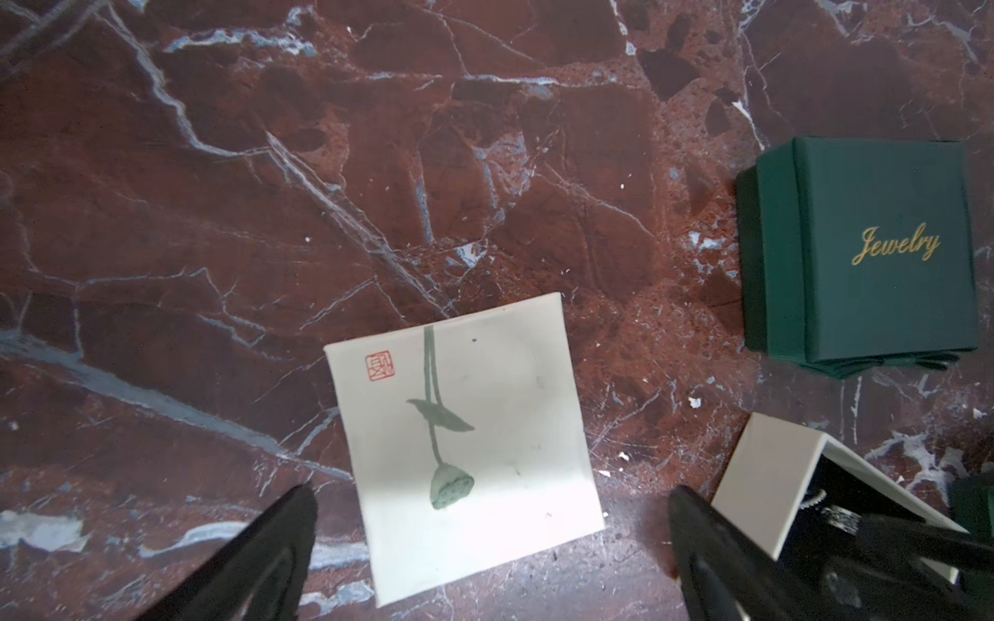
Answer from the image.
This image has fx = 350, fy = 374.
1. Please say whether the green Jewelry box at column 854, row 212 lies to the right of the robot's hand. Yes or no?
Yes
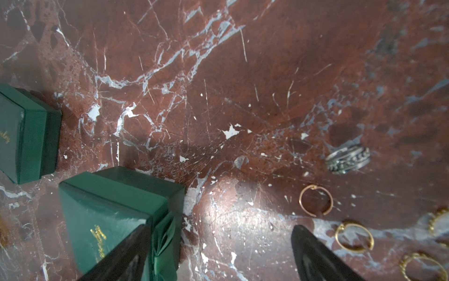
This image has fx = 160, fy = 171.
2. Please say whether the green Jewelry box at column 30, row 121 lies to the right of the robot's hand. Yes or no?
No
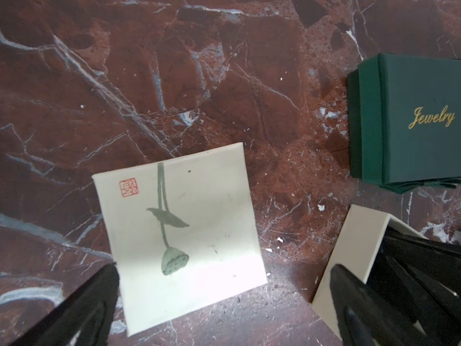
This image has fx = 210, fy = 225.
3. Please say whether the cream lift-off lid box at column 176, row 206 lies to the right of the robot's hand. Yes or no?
No
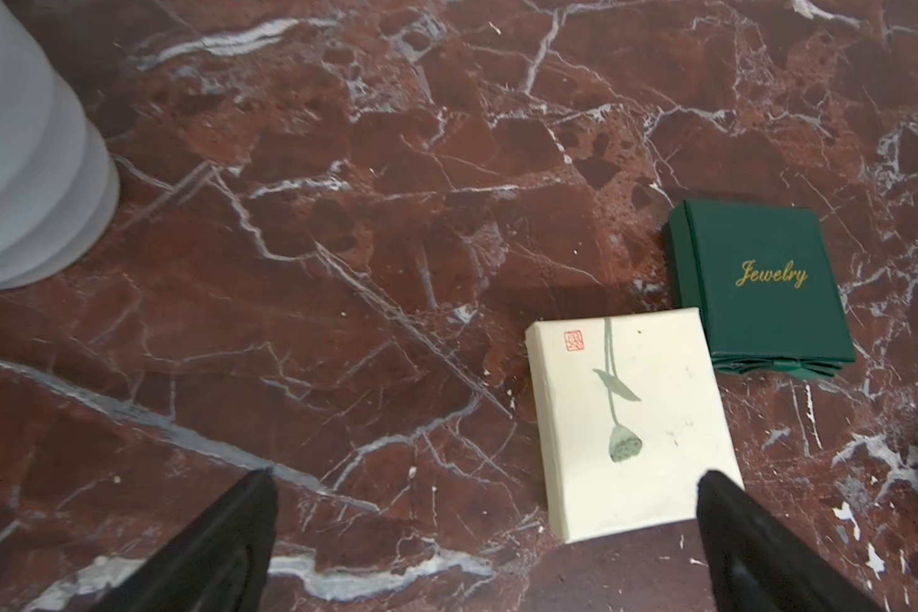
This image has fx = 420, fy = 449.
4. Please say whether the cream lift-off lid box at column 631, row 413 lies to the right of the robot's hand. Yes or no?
Yes
